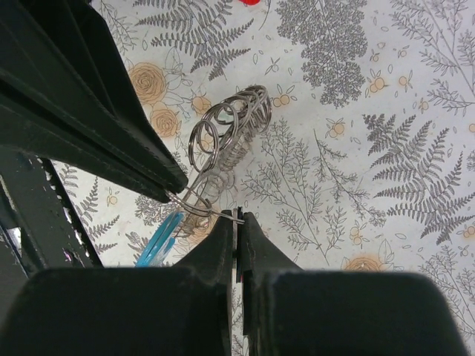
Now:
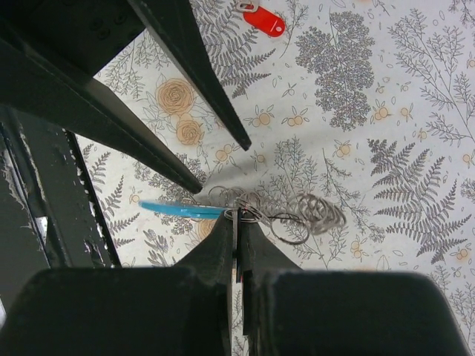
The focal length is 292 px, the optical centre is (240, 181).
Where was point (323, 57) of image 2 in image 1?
[309, 24]
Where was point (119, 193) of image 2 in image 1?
[95, 195]
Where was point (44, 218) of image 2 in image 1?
[17, 229]
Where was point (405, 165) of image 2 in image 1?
[406, 141]
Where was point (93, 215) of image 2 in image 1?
[70, 221]
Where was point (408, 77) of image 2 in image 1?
[406, 40]
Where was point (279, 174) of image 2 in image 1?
[267, 161]
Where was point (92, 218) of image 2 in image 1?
[69, 225]
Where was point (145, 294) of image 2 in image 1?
on the gripper
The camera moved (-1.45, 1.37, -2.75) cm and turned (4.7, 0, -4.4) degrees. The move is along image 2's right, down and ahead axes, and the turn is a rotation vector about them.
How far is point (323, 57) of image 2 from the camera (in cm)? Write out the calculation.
Same point in image 1: (309, 24)
Lens distortion: small
Without the rotation = (309, 24) rotated by (-4.7, 0, 4.4) degrees = (317, 59)
Parallax in x = 317 - 323 = -6 px, too small to triangulate
Depth ≈ 31.6 cm
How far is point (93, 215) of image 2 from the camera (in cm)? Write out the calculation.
Same point in image 1: (70, 221)
Lens distortion: small
Without the rotation = (70, 221) rotated by (-4.7, 0, 4.4) degrees = (64, 232)
Parallax in x = 64 - 93 = -29 px
Pixels from centre = 64 - 240 = -176 px
Depth = (focal length · move right - pixels from centre · move ahead) / parallax = (292 · (-1.45) - (-176) · (-2.75)) / (-29) = (-423.4 - 484) / (-29) = -907.4 / (-29) = 31.3 cm
